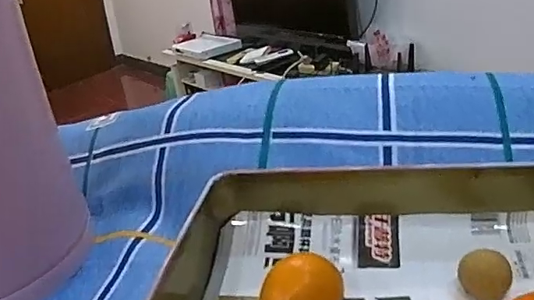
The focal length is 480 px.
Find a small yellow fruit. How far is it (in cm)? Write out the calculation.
Location: (485, 274)
Endpoints: (471, 298), (497, 251)
Span in pixels = √((497 - 471)² + (298 - 251)²) = 54 px
True span ≈ 2.5 cm
Distance from the camera = focal length · true span / span in pixels = 480 · 2.5 / 54 = 22.2 cm
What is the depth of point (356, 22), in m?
1.665
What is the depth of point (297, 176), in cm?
25.7
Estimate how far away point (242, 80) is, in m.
1.926
